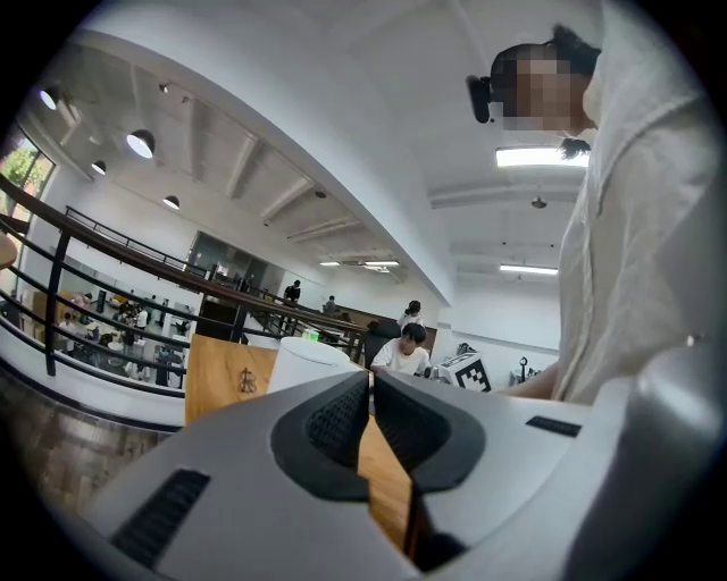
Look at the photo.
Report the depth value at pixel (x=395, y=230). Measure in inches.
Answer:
Depth: 83.7 in.
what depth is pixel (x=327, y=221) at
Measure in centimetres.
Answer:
I'd estimate 479.8 cm.
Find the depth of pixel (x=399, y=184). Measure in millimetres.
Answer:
2124 mm.
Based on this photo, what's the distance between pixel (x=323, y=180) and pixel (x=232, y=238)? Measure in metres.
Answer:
It comes to 5.280 m.
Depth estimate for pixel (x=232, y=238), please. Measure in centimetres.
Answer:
Around 474.2 cm.
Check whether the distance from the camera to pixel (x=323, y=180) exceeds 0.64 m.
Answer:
Yes.
